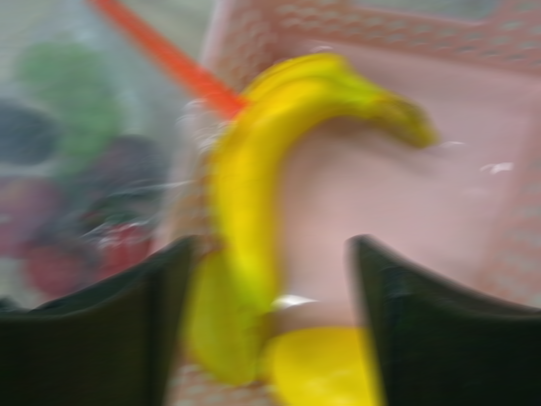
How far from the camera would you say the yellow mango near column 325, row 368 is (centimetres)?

20.6 centimetres

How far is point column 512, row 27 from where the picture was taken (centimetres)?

17.8 centimetres

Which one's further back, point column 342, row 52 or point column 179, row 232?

Point column 342, row 52

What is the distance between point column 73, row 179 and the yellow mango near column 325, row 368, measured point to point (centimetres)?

22.1 centimetres

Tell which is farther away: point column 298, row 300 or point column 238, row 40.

Point column 298, row 300

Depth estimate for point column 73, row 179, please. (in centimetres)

24.4 centimetres

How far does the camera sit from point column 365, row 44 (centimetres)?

23.5 centimetres

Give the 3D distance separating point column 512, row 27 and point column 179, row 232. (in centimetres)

22.3 centimetres

